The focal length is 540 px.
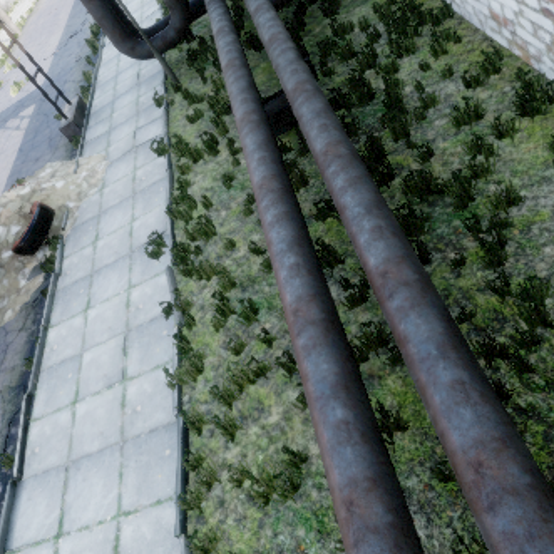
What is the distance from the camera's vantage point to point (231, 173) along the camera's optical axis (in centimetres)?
1037

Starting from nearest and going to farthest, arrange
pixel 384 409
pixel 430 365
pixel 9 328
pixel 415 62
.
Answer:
pixel 430 365 < pixel 384 409 < pixel 415 62 < pixel 9 328

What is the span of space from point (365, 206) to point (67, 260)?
298 inches

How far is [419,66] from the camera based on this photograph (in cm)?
977

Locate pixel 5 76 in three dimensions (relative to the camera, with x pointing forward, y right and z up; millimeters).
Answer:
(26143, -14870, 11028)

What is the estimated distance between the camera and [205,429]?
745cm

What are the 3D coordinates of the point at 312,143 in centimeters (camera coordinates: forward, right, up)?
(803, 49, 203)

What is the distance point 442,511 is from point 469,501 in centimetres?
125

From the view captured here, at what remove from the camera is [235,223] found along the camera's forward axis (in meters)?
9.69

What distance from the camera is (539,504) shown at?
173 inches

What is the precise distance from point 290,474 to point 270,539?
0.70 meters

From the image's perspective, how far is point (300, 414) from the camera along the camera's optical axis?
7001mm

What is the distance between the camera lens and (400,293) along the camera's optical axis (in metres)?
5.78

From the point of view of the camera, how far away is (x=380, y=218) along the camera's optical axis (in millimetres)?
6522

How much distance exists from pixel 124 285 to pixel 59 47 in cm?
1988

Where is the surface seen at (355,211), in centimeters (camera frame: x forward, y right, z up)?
(672, 90, 83)

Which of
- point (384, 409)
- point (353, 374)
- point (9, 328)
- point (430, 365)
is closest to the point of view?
point (430, 365)

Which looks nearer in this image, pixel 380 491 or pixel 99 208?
pixel 380 491

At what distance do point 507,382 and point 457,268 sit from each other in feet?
5.07

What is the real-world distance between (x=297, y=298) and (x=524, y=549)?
9.58 feet

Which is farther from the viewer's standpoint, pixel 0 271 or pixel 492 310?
pixel 0 271

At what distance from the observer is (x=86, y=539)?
23.7 feet
